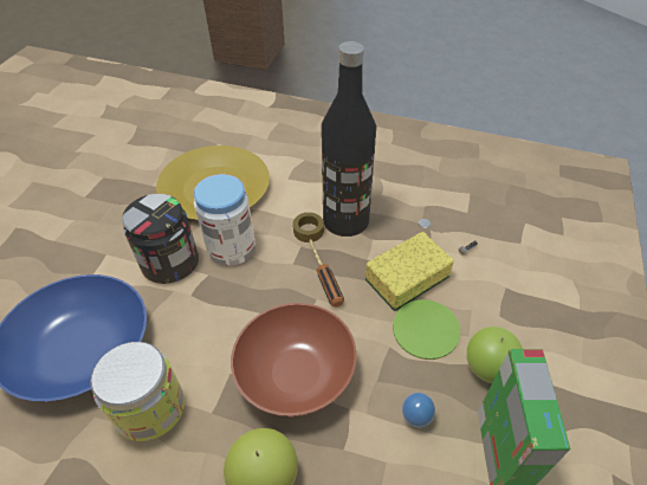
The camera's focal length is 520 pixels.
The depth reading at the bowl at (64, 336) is twenty-eight inches.
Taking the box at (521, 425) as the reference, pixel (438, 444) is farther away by five inches.
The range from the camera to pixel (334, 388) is twenty-five inches.
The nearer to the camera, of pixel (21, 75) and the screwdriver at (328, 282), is the screwdriver at (328, 282).
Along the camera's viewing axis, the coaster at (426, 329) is twenty-eight inches out.
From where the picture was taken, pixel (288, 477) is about twenty-one inches away.
